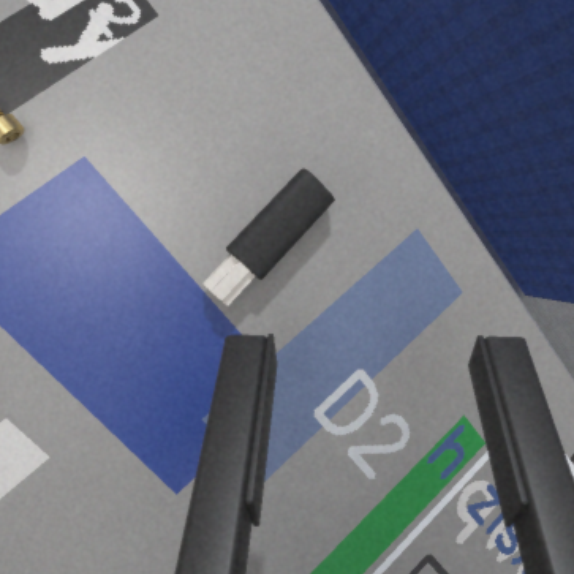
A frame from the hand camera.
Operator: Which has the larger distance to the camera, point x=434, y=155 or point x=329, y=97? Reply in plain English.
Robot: It would be point x=434, y=155.
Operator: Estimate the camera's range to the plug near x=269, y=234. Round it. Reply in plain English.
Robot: Depth: 0.18 m.
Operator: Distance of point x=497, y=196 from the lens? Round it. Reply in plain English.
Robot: Maybe 0.78 m.
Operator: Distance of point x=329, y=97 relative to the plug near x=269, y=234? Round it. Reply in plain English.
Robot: Approximately 0.06 m.
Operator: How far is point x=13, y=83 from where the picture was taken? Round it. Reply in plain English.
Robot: I'd estimate 0.17 m.
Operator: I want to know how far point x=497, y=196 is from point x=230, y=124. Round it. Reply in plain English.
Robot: The distance is about 0.71 m.
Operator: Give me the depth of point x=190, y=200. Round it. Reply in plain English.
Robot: The camera is 0.18 m from point x=190, y=200.
